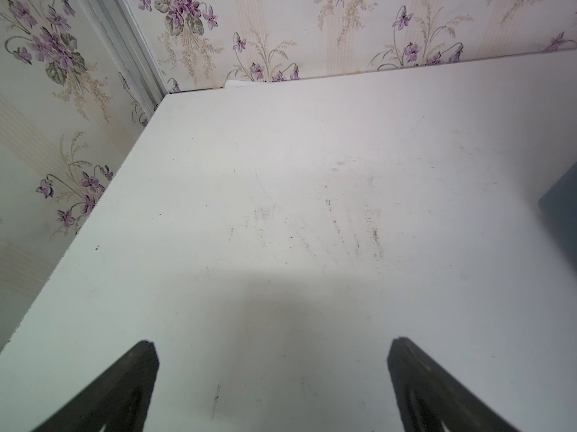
how far away is point (x=553, y=215) from the camera in this shot
Options: 0.11 m | 0.20 m | 0.34 m | 0.58 m
Answer: 0.20 m
Who is nearer to the camera, point (x=189, y=188) or point (x=209, y=387)?
Options: point (x=209, y=387) | point (x=189, y=188)
Answer: point (x=209, y=387)
closer to camera: point (x=140, y=65) or point (x=467, y=113)?
Options: point (x=140, y=65) | point (x=467, y=113)
Answer: point (x=467, y=113)
Is the gap between the camera and point (x=62, y=121) smaller than 0.17 m?
Options: No | Yes
Answer: No
Need depth of point (x=339, y=174) from the camera.
Options: 0.25 m | 0.17 m | 0.54 m | 0.37 m
Answer: 0.25 m
Measure point (x=553, y=215) to point (x=467, y=113), straight line.
Options: 0.08 m | 0.14 m
Answer: 0.14 m
